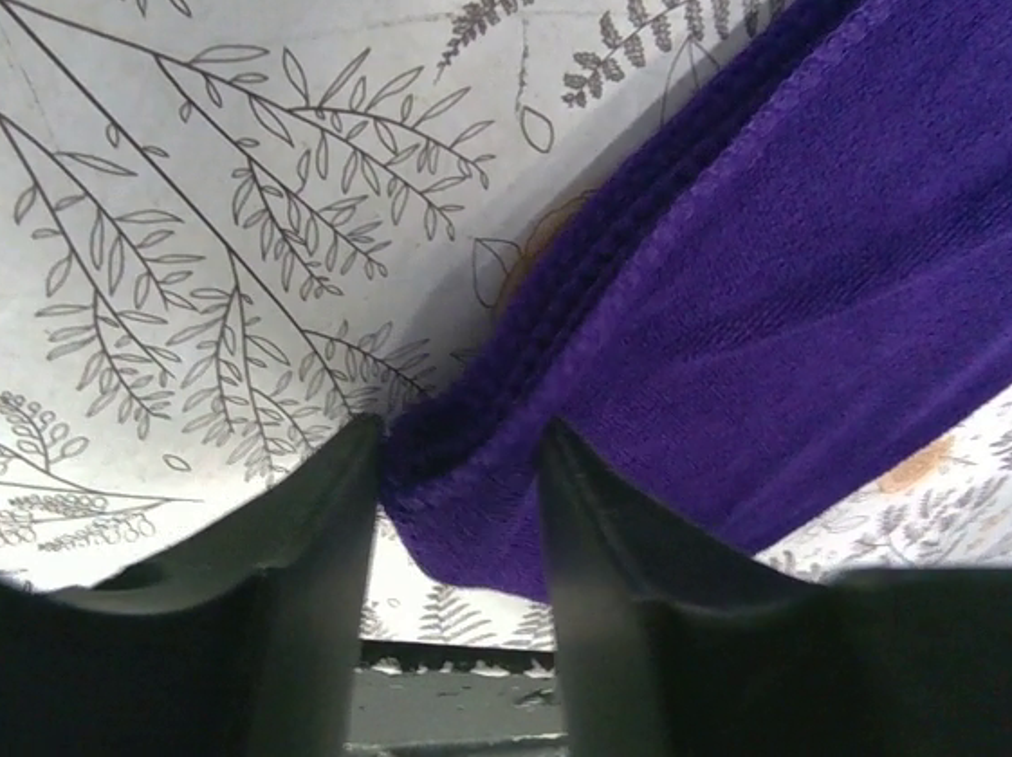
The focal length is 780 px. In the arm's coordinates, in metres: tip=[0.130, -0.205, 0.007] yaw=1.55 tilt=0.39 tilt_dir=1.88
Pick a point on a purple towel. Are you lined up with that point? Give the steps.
Purple towel: pixel (975, 170)
Going straight down, the gripper lands at: (456, 433)
Offset right in the image ≈ 0.111 m
Offset up in the image ≈ 0.034 m
Image right, in the arm's axes = (cos(yaw), sin(yaw)) = (cos(1.55), sin(1.55)) = (0.021, 1.000)
Image up, in the arm's axes = (-sin(yaw), cos(yaw)) = (-1.000, 0.021)
Move = offset right · image right + offset up · image up = 0.111 · (0.021, 1.000) + 0.034 · (-1.000, 0.021) = (-0.032, 0.112) m
New position = tip + move = (0.130, -0.205) + (-0.032, 0.112) = (0.098, -0.093) m
Distance to move = √((-0.032)² + 0.112²) = 0.116 m
Lined up (within 0.02 m)? 0.116 ≥ 0.02, so no
